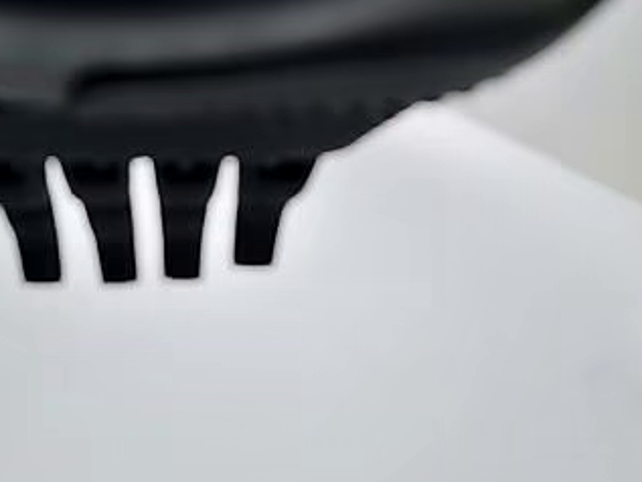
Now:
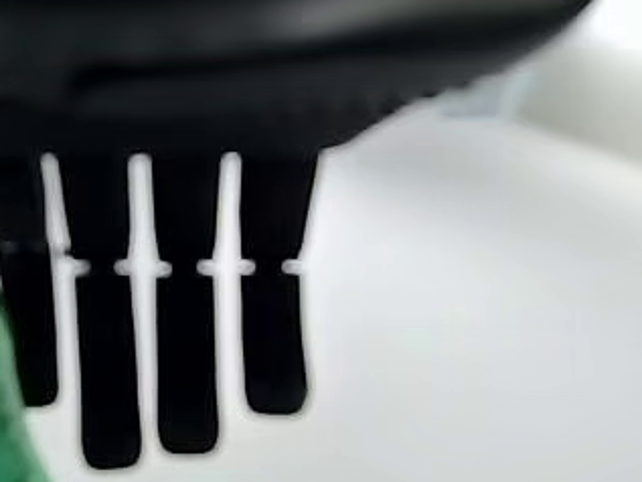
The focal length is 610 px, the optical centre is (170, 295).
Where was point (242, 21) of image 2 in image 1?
on the gripper
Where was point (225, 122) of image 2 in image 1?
on the gripper
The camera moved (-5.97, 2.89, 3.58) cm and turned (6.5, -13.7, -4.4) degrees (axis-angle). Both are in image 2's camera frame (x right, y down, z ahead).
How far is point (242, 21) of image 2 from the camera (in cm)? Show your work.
In image 1: it moves with the camera, so can't triangulate
Depth ~ 5.3 cm
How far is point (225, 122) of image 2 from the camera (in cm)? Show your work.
In image 1: it moves with the camera, so can't triangulate
Depth ~ 7.4 cm
